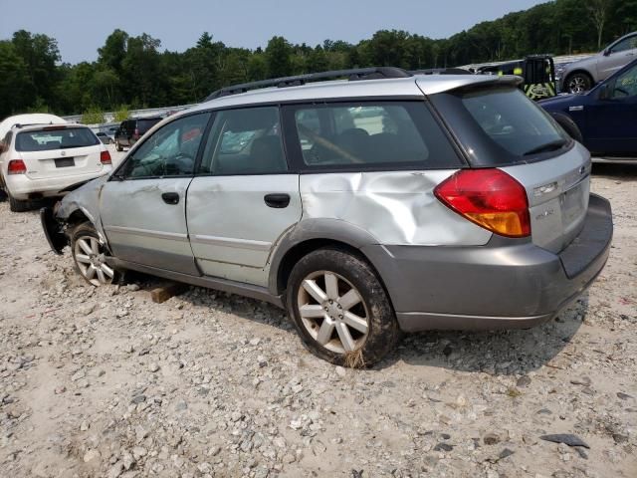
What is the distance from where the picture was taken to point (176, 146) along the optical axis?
3.93 meters

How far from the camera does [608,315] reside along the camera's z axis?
3514 millimetres

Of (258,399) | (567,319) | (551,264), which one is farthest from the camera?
(567,319)

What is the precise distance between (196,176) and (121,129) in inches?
923

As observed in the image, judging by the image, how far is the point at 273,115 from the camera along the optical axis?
3.33 meters

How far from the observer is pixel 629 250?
4.62 metres

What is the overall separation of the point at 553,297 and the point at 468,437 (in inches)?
31.8

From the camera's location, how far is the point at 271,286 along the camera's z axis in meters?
3.32

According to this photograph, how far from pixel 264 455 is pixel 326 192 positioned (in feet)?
4.67

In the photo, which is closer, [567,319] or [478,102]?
[478,102]

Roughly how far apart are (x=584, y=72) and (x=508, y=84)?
40.7 ft

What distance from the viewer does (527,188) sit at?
248 centimetres

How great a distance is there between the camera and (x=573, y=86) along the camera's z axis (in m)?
13.9

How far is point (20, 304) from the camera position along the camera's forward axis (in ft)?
15.8

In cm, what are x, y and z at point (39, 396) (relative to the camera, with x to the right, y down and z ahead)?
(-175, 99, 321)

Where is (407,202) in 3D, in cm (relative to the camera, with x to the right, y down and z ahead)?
(46, -19, 264)

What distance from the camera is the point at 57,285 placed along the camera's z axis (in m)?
5.17

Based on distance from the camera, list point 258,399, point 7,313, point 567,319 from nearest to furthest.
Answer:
point 258,399 → point 567,319 → point 7,313

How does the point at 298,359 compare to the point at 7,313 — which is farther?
the point at 7,313

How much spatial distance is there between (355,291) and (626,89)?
6.22 metres

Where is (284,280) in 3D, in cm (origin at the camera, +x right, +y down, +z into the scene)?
(-22, 27, 332)

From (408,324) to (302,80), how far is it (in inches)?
75.2

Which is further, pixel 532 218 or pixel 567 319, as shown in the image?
pixel 567 319
